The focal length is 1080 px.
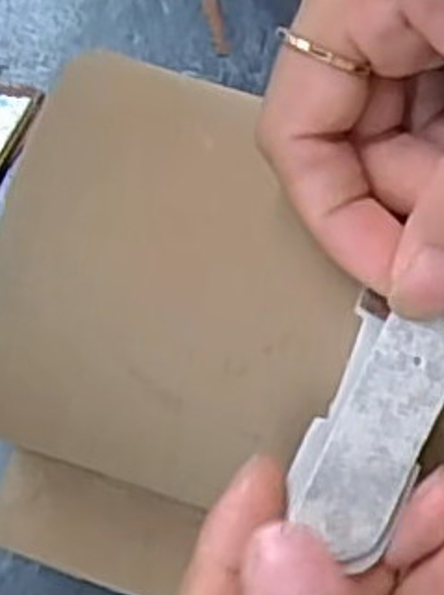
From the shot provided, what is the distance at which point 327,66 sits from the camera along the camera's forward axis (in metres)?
0.21

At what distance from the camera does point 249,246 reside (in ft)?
0.76

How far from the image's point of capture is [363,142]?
0.741ft

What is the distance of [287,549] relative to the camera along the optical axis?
0.20 meters

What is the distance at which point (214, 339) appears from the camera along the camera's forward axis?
23.9 cm

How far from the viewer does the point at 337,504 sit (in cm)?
22.0

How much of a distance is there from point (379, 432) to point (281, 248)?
0.144 feet

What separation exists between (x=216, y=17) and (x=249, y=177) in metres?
0.17

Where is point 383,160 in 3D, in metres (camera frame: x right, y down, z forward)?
(0.034, -0.029, 0.227)

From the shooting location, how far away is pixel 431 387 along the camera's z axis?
0.22 m

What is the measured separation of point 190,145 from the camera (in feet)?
0.80

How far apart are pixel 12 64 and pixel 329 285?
0.20 meters

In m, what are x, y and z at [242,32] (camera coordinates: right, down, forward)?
(0.007, -0.096, 0.384)

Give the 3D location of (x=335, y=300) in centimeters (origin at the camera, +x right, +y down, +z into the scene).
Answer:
(2.4, 0.0, 23.1)

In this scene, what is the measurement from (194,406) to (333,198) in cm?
6.3

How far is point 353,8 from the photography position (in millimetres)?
202

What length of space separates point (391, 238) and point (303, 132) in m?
0.03
